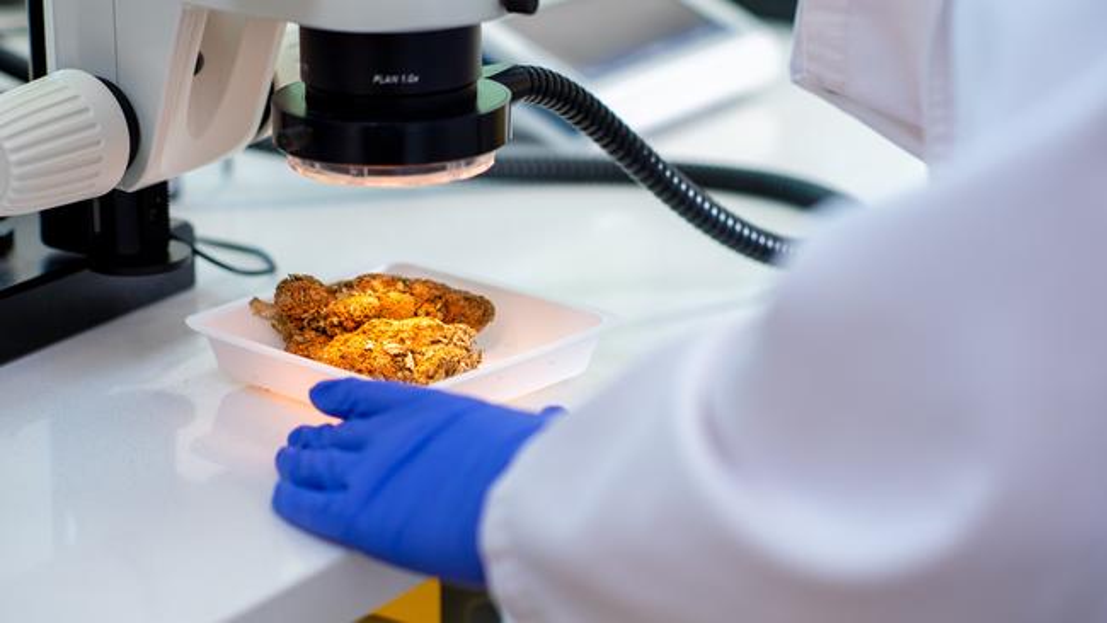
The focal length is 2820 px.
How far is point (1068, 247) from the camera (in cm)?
80.2
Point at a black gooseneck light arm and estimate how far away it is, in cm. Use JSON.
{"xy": [653, 164], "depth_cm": 114.2}
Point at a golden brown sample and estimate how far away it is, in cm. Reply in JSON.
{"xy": [380, 325], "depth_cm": 102.4}
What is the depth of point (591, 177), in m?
1.32
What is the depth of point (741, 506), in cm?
81.1
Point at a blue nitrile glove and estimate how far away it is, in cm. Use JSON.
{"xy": [399, 472], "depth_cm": 91.4}
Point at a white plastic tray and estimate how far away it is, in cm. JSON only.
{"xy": [499, 377], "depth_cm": 101.2}
